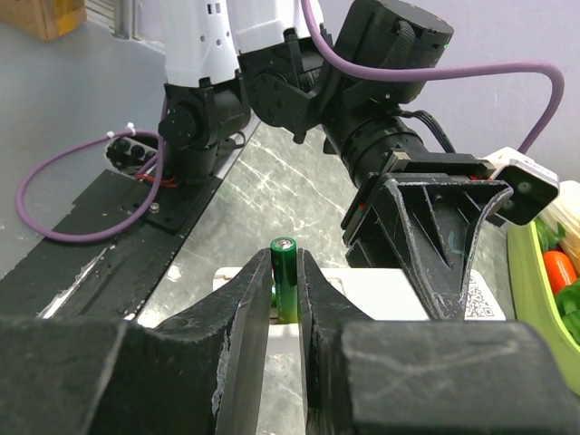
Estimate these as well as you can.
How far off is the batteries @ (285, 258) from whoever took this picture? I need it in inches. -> about 5.5 in
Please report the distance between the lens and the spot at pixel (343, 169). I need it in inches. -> about 24.3 in
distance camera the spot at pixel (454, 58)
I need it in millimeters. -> about 570 mm
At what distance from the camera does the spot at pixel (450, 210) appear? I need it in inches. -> about 8.6 in
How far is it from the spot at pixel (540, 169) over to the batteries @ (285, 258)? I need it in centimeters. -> about 21.8 cm
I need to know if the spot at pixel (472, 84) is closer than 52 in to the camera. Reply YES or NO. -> YES
